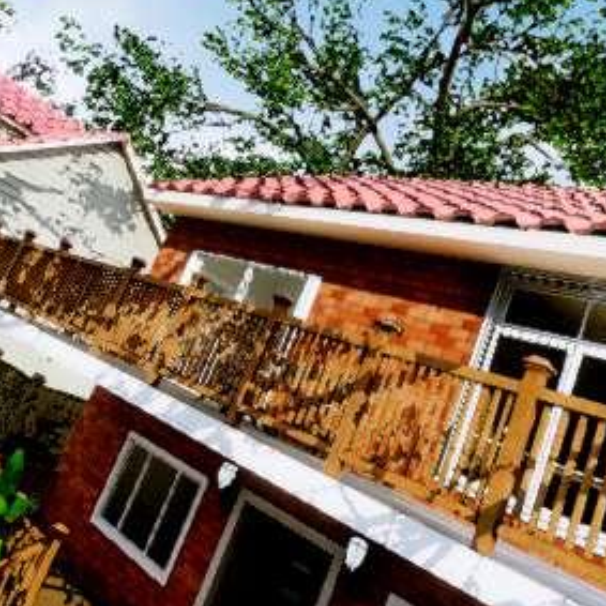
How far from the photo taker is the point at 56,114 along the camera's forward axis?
19578 mm

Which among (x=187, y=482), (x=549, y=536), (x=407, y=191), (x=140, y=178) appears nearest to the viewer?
(x=549, y=536)

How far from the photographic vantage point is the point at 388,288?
28.7 ft

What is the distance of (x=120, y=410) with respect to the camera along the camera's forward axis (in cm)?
1115

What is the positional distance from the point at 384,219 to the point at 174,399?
12.3 feet

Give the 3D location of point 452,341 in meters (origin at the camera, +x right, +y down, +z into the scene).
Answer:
(1.65, 0.37, 7.93)

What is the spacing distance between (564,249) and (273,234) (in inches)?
188

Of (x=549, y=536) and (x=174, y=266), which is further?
(x=174, y=266)

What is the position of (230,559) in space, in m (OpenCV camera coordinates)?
(-0.93, 3.08, 8.86)

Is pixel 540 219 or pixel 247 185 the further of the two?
pixel 247 185

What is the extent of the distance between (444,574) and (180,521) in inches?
408

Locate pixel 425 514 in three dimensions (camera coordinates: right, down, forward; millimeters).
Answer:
(871, 1508, 5359)

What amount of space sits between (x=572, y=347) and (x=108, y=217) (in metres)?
15.9

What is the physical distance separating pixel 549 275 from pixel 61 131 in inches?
636

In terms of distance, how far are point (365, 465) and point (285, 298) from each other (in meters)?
1.53

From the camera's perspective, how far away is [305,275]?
970 centimetres

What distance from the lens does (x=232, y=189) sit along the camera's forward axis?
34.0 ft

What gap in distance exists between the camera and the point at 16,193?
18.0m

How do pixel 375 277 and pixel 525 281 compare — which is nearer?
pixel 525 281

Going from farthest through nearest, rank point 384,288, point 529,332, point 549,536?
1. point 384,288
2. point 529,332
3. point 549,536

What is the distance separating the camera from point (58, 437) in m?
17.1

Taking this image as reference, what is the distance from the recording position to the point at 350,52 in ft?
101

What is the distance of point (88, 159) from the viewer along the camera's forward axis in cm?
1929
